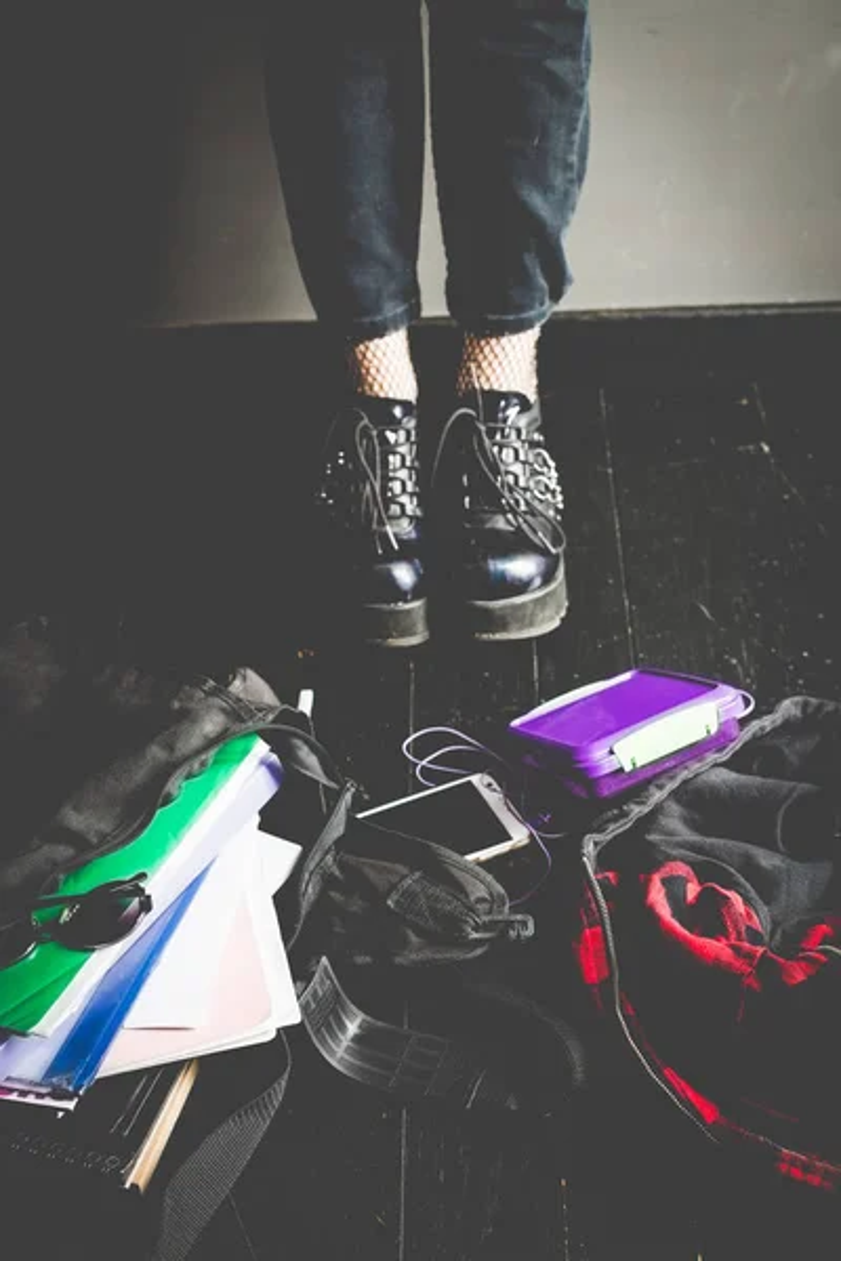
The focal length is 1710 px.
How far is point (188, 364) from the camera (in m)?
1.786
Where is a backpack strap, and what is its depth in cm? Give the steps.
Pixel: (434, 1051)
Edge pixels: (305, 1026), (583, 1072)
Span in the image = sqrt((583 - 305)**2 + (1072 - 1026)**2) = 282 px
Real span ~ 19.6 cm
Distance = focal length * real span / span in the image = 1710 * 19.6 / 282 = 118.9 cm
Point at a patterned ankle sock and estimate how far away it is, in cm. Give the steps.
Pixel: (501, 362)
Edge pixels: (459, 368), (537, 358)
Span in the image = sqrt((537 - 459)**2 + (368 - 358)**2) = 79 px
Real span ~ 6.9 cm
Distance = focal length * real span / span in the image = 1710 * 6.9 / 79 = 149.4 cm
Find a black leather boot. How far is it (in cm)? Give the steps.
Pixel: (375, 522)
Edge pixels: (366, 396), (385, 646)
Span in the image = sqrt((385 - 366)**2 + (646 - 396)**2) = 251 px
Real span ~ 21.5 cm
Distance = focal length * real span / span in the image = 1710 * 21.5 / 251 = 146.5 cm
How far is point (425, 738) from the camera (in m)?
1.413
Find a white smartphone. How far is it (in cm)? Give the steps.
Pixel: (457, 818)
Edge pixels: (360, 812), (528, 829)
Span in the image = sqrt((528 - 360)**2 + (829 - 812)**2) = 169 px
Real span ~ 13.2 cm
Distance = focal length * real span / span in the image = 1710 * 13.2 / 169 = 133.6 cm
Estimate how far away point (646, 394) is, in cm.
175.8
